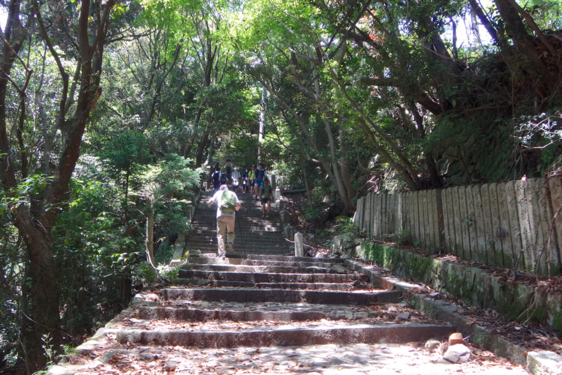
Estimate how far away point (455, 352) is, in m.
4.23
